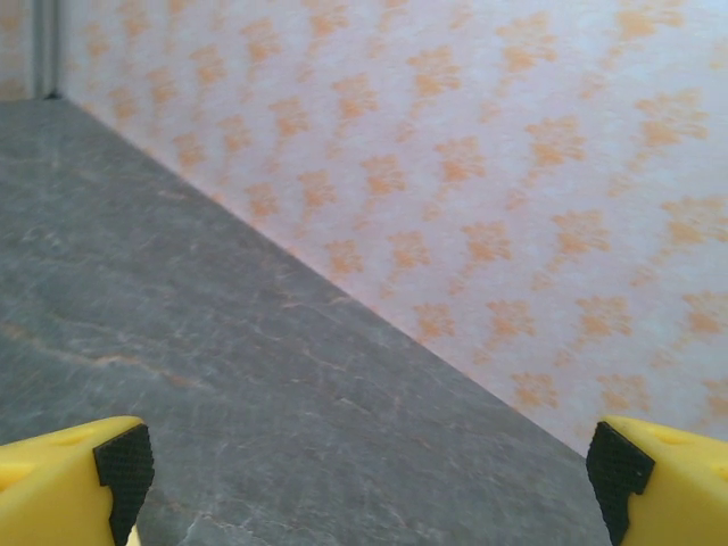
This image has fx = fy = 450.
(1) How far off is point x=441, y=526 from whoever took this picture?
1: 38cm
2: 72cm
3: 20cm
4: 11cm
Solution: 1
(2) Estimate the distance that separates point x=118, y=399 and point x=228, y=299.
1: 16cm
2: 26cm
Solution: 1
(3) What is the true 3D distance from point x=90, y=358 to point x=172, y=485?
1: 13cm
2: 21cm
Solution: 1
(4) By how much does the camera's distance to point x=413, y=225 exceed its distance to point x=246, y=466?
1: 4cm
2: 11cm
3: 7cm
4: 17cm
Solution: 4
